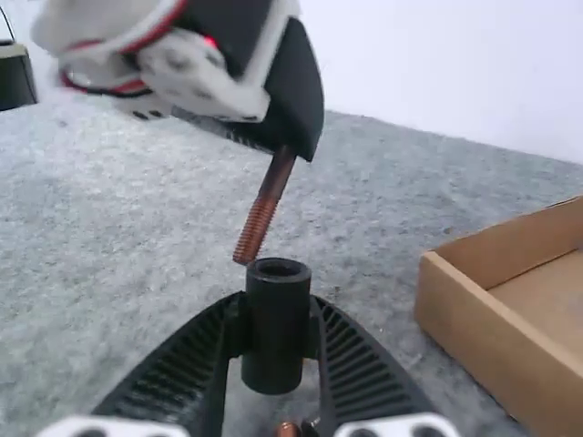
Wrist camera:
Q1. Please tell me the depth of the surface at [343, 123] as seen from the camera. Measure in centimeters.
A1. 45.5 cm.

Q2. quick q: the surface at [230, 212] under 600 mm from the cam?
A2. Yes.

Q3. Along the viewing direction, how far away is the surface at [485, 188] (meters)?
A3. 0.320 m.

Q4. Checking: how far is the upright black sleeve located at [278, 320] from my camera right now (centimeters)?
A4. 11.4 cm.

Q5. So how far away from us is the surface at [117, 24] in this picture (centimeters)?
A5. 8.8 cm.

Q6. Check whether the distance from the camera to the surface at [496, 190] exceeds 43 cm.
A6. No.

